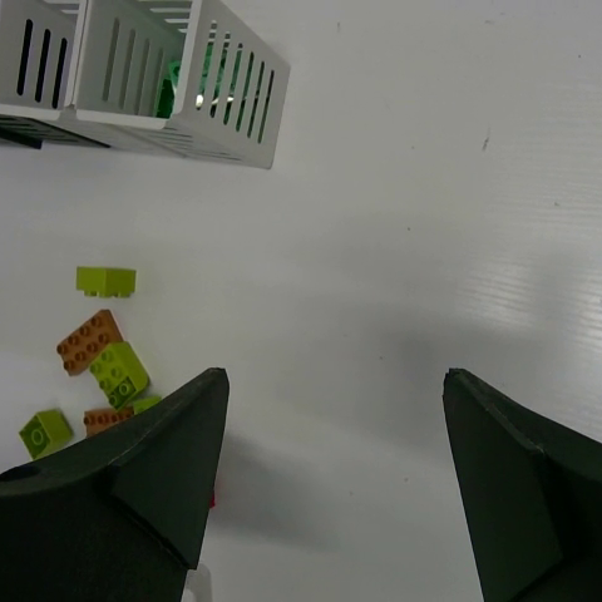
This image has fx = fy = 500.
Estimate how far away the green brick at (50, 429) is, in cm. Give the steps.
Real size ≈ 4.1 cm
Opposite edges: (25, 443), (66, 421)
Size in pixels = √((66 − 25)² + (443 − 421)²) = 47 px
Depth = focal length × real size / size in pixels = 500 × 4.1 / 47 = 43.6 cm
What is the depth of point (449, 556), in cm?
31.4
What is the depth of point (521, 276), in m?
0.296
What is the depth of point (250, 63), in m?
0.310
